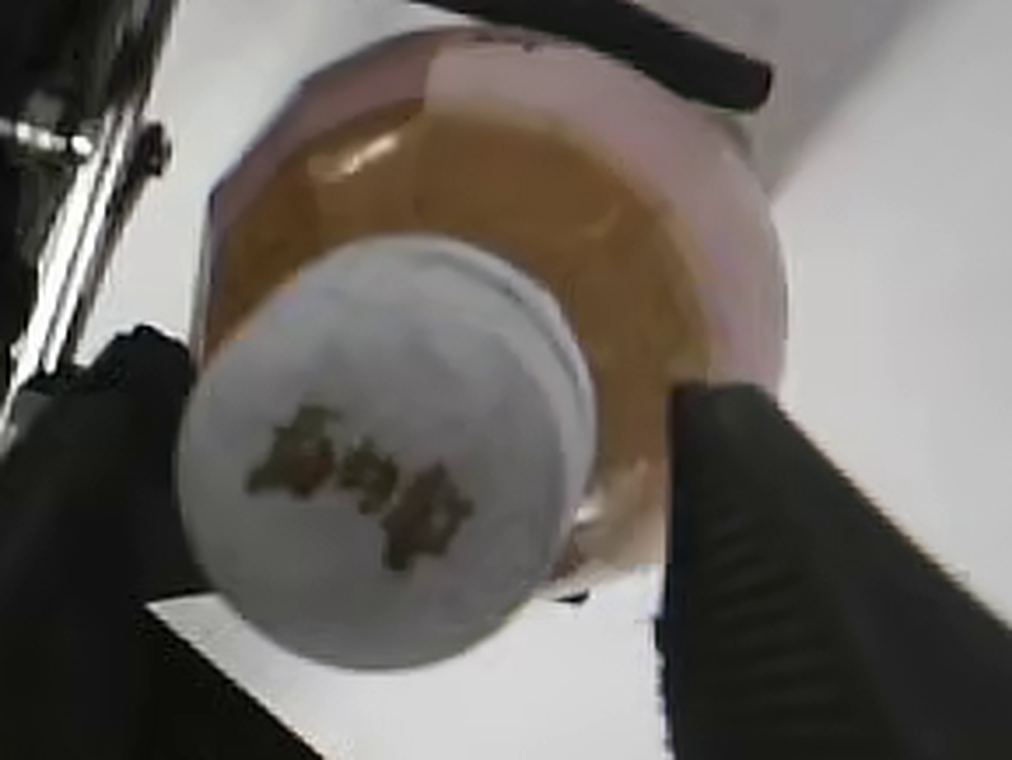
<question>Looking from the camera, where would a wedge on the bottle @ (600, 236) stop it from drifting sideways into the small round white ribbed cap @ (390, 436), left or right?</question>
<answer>Left</answer>
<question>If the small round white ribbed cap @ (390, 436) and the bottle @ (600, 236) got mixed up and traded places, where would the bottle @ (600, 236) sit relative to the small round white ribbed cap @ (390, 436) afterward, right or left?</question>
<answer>Left</answer>
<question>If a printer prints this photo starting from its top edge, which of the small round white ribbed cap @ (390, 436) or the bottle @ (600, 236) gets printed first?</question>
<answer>The bottle</answer>
